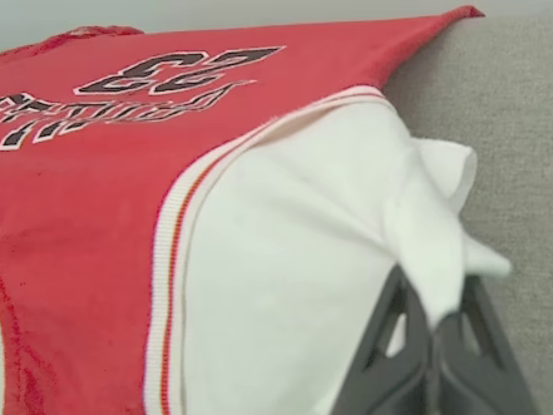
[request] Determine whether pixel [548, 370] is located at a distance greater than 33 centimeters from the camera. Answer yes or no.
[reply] No
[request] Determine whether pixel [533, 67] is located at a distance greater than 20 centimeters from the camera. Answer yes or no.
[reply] Yes
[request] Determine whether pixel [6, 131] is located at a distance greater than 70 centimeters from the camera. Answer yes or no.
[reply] No
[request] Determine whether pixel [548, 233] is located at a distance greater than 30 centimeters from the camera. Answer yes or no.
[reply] No
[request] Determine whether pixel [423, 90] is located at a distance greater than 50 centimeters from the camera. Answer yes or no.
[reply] No
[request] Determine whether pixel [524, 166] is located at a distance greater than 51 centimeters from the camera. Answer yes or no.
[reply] No
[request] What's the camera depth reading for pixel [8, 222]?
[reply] Approx. 24.1 centimeters
